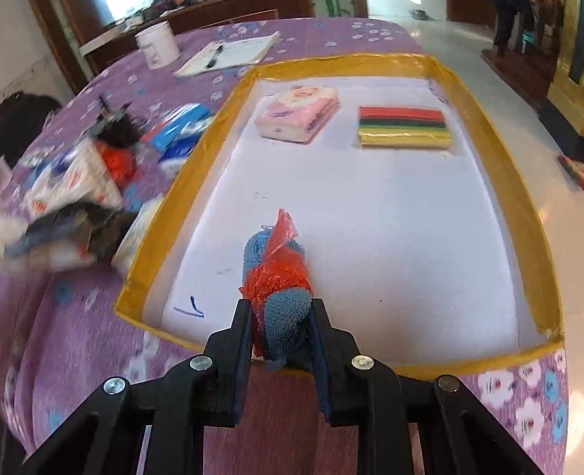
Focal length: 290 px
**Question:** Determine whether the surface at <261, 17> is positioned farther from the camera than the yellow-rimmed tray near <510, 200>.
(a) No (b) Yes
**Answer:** (b)

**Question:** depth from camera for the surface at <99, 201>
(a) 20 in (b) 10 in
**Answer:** (b)

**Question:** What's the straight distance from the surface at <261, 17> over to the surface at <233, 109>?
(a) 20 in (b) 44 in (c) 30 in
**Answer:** (b)

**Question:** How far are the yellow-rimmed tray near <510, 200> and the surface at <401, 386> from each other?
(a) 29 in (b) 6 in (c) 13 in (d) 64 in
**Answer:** (b)

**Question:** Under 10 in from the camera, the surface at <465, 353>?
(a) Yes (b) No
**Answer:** (a)

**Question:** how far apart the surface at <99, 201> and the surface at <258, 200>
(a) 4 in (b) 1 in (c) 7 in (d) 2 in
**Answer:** (c)

